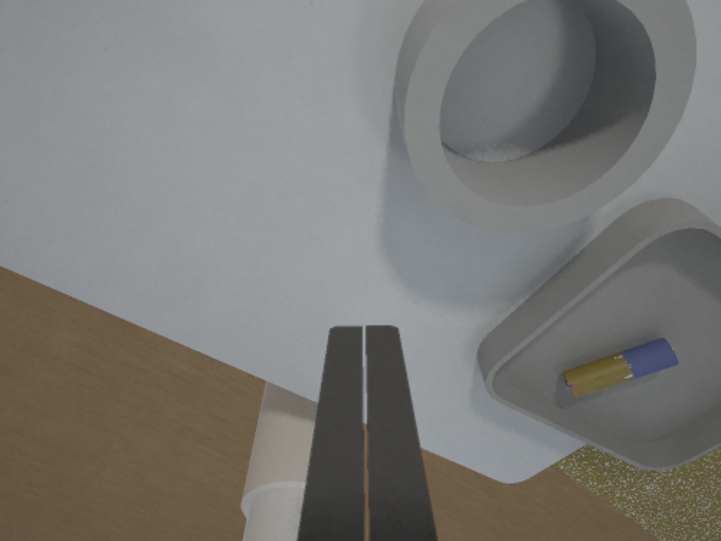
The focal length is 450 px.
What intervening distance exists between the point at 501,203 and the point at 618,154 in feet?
0.154

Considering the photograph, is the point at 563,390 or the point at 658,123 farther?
the point at 563,390

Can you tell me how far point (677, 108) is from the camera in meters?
0.164

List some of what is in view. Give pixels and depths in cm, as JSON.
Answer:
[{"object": "tray", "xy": [619, 321], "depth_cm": 28.5}, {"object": "battery", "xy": [620, 367], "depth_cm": 28.8}]

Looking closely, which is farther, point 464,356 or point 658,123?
point 464,356

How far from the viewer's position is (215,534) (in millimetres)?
1921

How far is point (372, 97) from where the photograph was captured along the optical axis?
0.207m

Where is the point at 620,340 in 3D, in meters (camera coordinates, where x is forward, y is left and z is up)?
(0.294, -0.169, -0.045)

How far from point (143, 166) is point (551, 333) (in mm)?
257

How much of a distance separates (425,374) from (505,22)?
21.8 centimetres

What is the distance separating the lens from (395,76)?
0.657 ft

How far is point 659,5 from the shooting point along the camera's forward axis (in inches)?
5.71

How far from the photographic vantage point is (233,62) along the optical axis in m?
0.198

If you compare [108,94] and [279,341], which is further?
[279,341]

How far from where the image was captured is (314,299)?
0.905 feet

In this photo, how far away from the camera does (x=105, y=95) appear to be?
20.5 cm

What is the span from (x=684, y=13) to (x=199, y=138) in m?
0.196

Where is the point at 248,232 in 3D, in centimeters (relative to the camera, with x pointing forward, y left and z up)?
(24.7, 6.2, 2.1)
